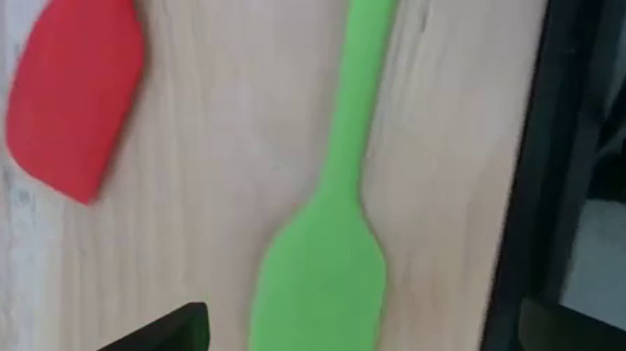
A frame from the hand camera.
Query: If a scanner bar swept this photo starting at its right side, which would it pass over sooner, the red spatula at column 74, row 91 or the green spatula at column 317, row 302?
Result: the green spatula
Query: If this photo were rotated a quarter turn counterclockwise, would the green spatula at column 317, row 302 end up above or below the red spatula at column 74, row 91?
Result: above
